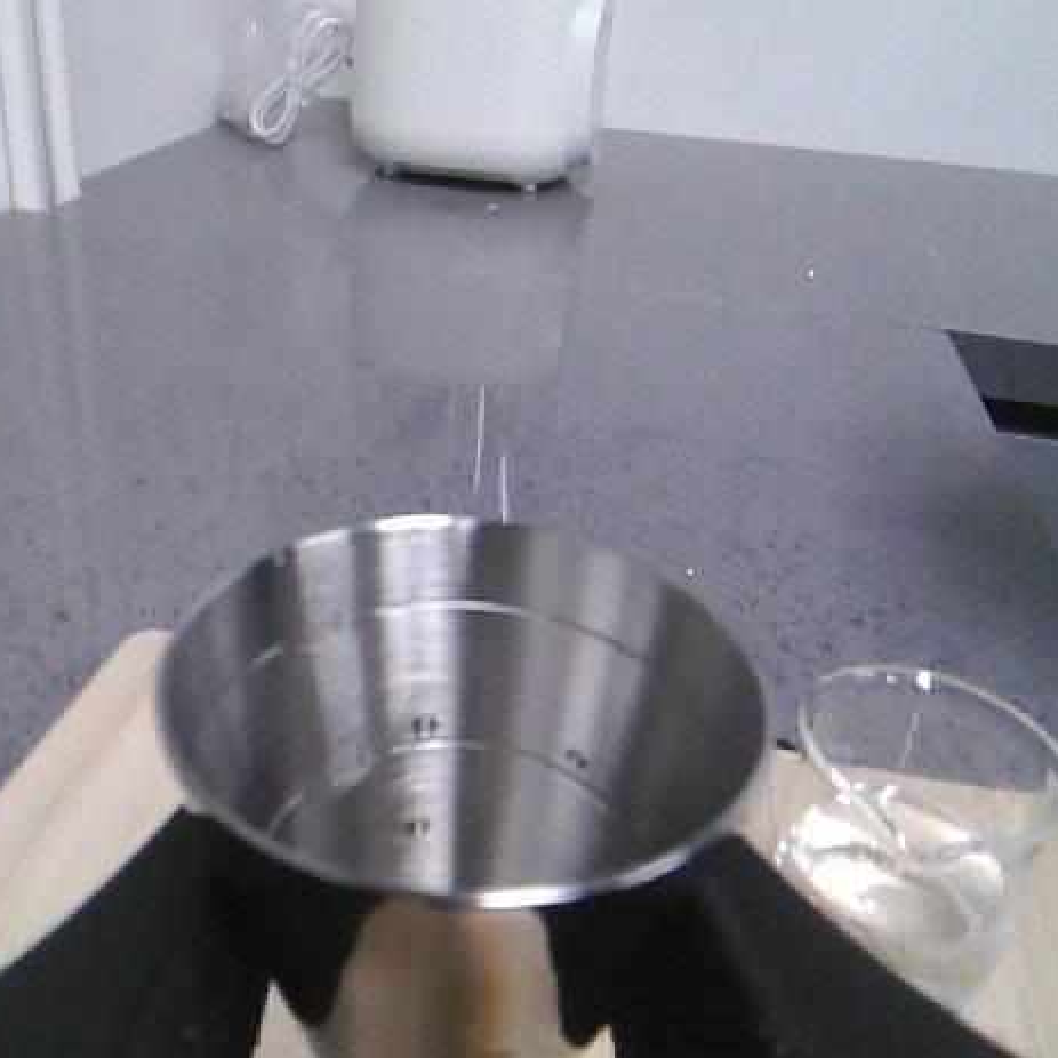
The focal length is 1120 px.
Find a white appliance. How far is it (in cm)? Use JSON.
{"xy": [476, 90], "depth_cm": 90.6}
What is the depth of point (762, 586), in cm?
41.7
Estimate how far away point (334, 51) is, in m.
1.085
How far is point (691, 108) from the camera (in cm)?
123.9
